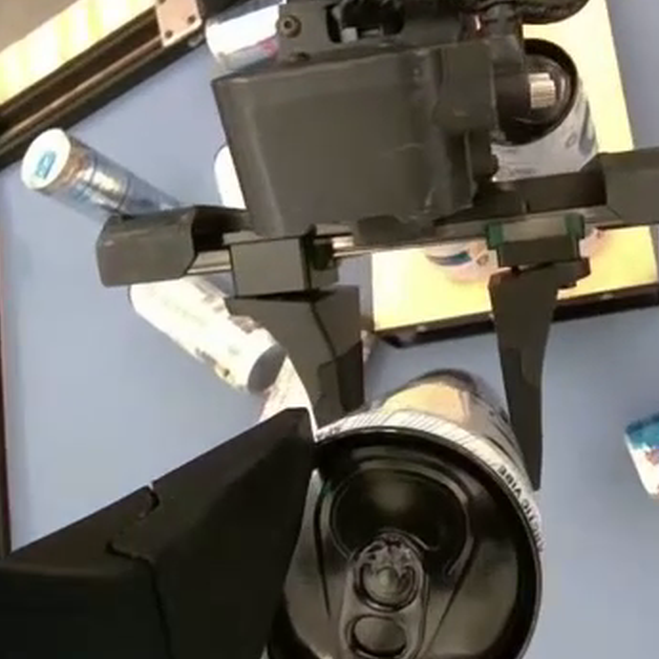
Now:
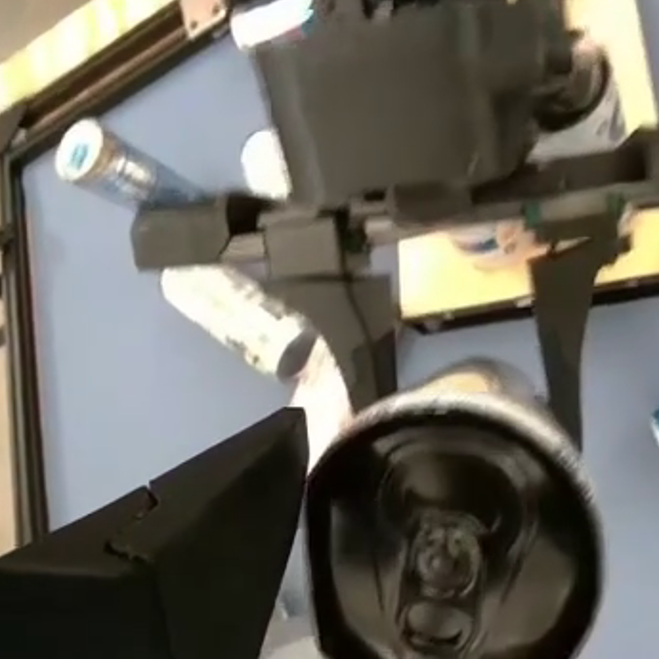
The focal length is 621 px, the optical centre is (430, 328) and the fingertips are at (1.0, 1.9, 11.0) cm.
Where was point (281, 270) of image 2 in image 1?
[246, 289]
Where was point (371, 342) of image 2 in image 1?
[337, 359]
